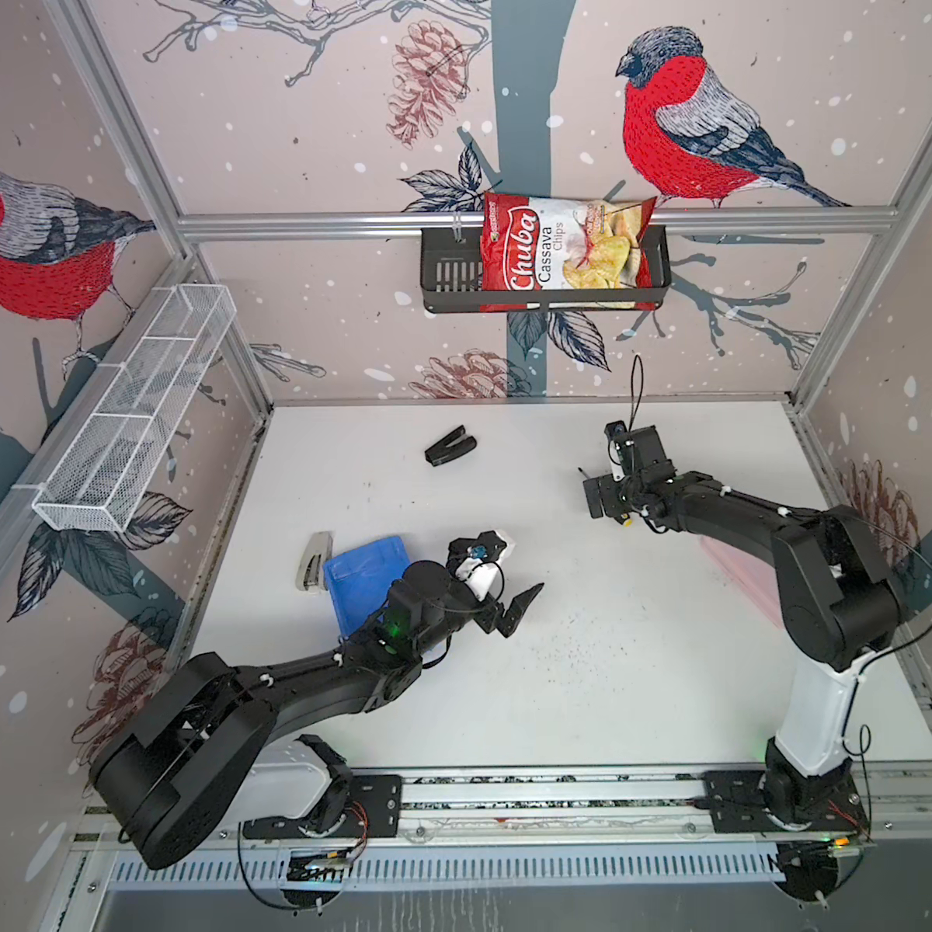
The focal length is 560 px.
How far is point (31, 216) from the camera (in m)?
0.691
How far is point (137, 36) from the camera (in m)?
0.756
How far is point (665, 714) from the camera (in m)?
0.835
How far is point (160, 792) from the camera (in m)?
0.417
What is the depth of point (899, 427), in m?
0.945
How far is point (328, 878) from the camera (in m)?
0.726
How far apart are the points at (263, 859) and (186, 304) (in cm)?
81.8
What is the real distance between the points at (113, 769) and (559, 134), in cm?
94.0
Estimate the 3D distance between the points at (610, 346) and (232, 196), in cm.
74.3
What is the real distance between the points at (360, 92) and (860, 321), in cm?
96.4
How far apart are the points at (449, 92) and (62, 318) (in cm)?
61.5
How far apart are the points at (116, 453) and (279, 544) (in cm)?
35.3
